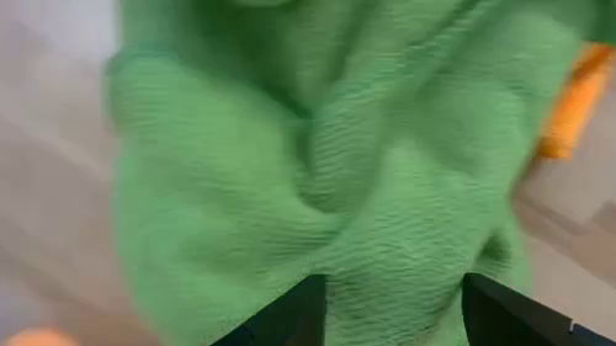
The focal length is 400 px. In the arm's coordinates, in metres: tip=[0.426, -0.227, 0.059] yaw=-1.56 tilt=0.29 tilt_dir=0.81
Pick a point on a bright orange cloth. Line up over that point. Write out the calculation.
Bright orange cloth: at (569, 117)
Spot straight below the gripper: (401, 289)
Offset right in the picture ≈ 0.051 m
Offset up in the picture ≈ 0.049 m
Picture right, in the arm's axes = (cos(yaw), sin(yaw)) = (cos(-1.56), sin(-1.56)) = (0.011, -1.000)
Picture up, in the arm's axes = (-sin(yaw), cos(yaw)) = (1.000, 0.011)
Move = offset right × picture right + offset up × picture up = 0.051 × (0.011, -1.000) + 0.049 × (1.000, 0.011) = (0.050, -0.050) m
Target = tip + move = (0.426, -0.227) + (0.050, -0.050) = (0.476, -0.277) m
Length of the move = √(0.050² + (-0.050)²) = 0.071 m
Lined up to begin with (within 0.02 m)? 0.071 ≥ 0.02, so no
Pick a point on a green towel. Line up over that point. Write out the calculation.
Green towel: at (328, 118)
Spot straight below the gripper: (401, 289)
Offset right in the picture ≈ -0.020 m
Offset up in the picture ≈ 0.045 m
Picture right, in the arm's axes = (cos(yaw), sin(yaw)) = (cos(-1.56), sin(-1.56)) = (0.011, -1.000)
Picture up, in the arm's axes = (-sin(yaw), cos(yaw)) = (1.000, 0.011)
Move = offset right × picture right + offset up × picture up = -0.020 × (0.011, -1.000) + 0.045 × (1.000, 0.011) = (0.045, 0.020) m
Target = tip + move = (0.426, -0.227) + (0.045, 0.020) = (0.471, -0.207) m
Length of the move = √(0.045² + 0.020²) = 0.049 m
Lined up to begin with (within 0.02 m)? 0.049 ≥ 0.02, so no
